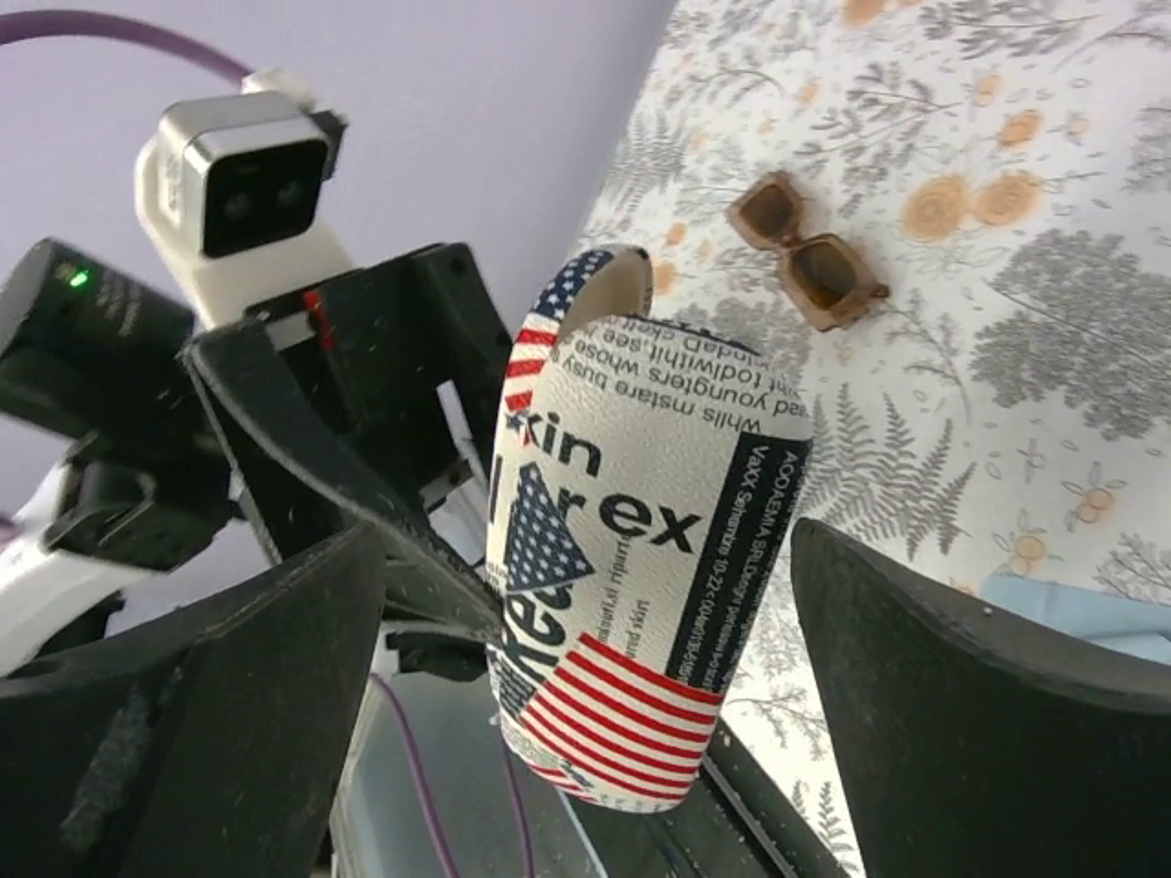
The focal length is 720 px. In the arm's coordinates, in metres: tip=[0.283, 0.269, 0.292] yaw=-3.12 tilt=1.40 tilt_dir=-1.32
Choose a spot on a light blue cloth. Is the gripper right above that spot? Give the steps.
Light blue cloth: at (1128, 626)
Spot straight below the gripper: (601, 543)
Error right in the picture ≈ 0.006 m
Error up in the picture ≈ 0.008 m (as if seen from straight overhead; perspective puts the point's pixel below the landing spot)
Picture right, in the arm's axes = (cos(yaw), sin(yaw)) = (cos(-3.12), sin(-3.12)) = (-1.000, -0.022)
Picture up, in the arm's axes = (-sin(yaw), cos(yaw)) = (0.022, -1.000)
Move = error right × picture right + error up × picture up = 0.006 × (-1.000, -0.022) + 0.008 × (0.022, -1.000) = (-0.006, -0.008) m
Goal = tip + move = (0.283, 0.269) + (-0.006, -0.008) = (0.277, 0.261) m
Length of the move = √((-0.006)² + (-0.008)²) = 0.010 m
Lined up (within 0.02 m)? 0.010 < 0.02, so yes
